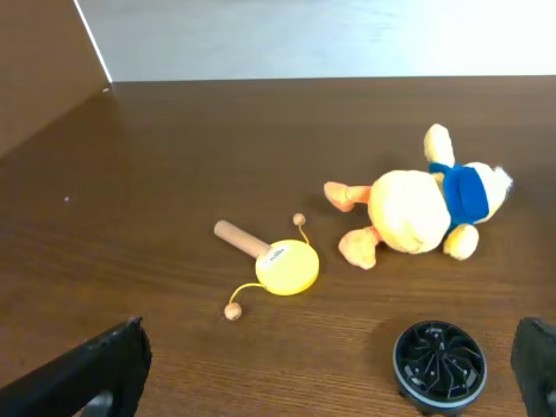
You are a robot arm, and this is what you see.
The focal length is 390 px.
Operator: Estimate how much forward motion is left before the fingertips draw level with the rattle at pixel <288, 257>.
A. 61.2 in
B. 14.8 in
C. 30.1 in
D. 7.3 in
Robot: D
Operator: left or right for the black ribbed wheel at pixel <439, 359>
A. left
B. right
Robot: B
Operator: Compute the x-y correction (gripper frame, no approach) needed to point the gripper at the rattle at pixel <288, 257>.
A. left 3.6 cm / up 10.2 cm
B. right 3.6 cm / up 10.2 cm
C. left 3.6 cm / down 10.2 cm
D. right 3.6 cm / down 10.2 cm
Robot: C
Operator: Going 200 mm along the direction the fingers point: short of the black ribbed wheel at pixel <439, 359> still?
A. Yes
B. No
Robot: B
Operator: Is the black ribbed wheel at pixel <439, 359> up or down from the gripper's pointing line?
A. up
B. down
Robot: B
